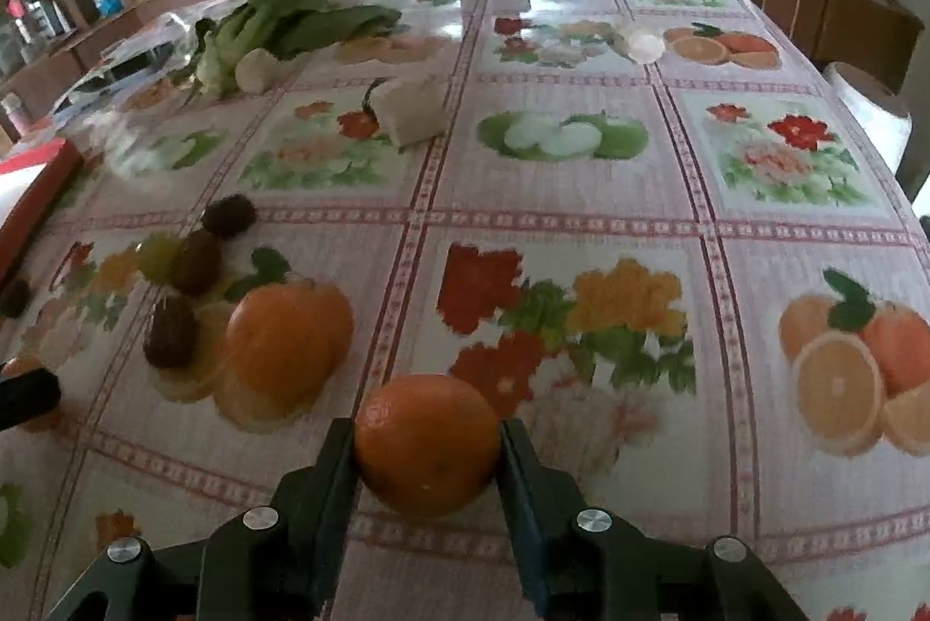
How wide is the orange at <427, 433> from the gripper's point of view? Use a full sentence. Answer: In reality, the orange at <427, 433> is 3.4 cm wide.
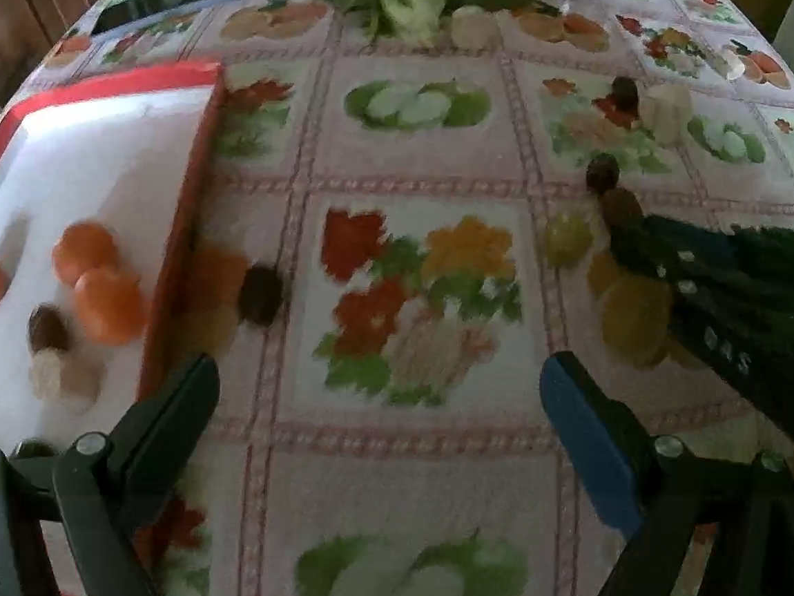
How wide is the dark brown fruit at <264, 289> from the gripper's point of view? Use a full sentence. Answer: In reality, the dark brown fruit at <264, 289> is 1.8 cm wide.
